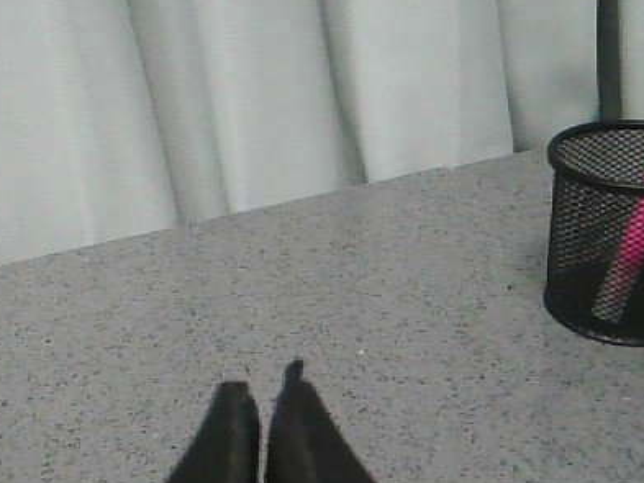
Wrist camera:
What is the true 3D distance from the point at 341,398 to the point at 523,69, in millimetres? 379 millimetres
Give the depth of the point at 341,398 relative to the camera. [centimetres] 42.6 centimetres
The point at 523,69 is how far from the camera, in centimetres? 68.6 centimetres
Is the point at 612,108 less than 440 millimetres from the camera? no
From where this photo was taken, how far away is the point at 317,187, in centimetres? 64.1 centimetres
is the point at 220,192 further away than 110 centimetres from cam no
